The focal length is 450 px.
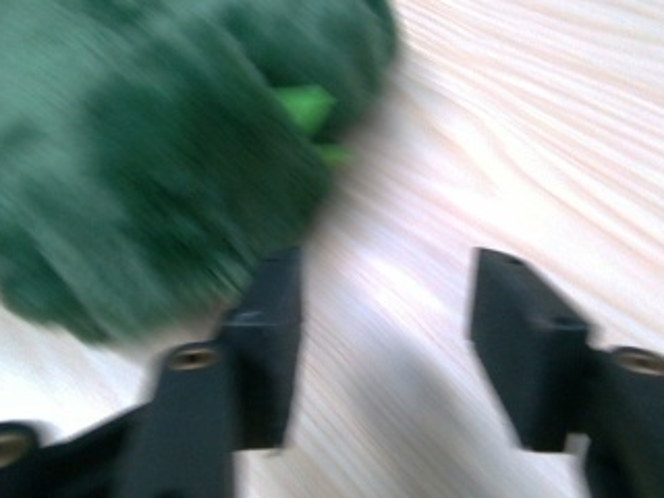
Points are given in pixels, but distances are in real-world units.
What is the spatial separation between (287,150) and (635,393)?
0.352 ft

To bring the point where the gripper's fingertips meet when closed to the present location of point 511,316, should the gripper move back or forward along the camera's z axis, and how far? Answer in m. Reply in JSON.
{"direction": "back", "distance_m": 0.034}

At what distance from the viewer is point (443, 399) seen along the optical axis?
12.4 centimetres

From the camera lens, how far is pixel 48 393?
0.432 feet

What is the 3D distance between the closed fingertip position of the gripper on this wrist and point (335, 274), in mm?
35

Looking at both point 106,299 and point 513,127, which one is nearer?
point 106,299

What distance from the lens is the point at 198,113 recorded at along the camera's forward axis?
0.12 metres

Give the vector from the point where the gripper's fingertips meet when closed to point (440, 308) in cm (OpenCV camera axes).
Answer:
(2.2, 1.2, 2.5)

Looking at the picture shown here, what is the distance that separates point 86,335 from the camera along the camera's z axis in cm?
13.4

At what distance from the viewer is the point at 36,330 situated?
142mm

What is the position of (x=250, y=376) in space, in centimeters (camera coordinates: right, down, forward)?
(-1.3, 2.1, 7.3)

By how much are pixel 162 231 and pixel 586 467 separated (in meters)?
0.11

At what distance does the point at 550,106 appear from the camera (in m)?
0.18

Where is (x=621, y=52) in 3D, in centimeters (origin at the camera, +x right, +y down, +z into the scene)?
(12.7, -8.6, 19.3)

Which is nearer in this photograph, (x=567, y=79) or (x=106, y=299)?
(x=106, y=299)

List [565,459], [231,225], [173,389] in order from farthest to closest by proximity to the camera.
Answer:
[231,225], [565,459], [173,389]

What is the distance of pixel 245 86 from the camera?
4.87 inches

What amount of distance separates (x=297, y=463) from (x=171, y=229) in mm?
71

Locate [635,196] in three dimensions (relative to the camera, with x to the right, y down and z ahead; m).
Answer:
(0.106, -0.018, 0.153)

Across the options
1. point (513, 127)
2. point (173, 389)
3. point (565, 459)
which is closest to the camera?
point (173, 389)

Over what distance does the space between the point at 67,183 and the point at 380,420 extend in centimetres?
10.2

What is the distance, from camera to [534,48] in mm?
197

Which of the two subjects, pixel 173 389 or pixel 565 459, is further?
pixel 565 459

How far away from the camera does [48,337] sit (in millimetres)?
141

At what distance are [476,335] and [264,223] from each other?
7.2 centimetres

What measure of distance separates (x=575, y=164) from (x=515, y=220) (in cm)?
3.6

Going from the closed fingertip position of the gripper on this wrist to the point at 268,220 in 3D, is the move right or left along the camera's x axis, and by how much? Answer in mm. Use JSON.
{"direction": "left", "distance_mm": 31}
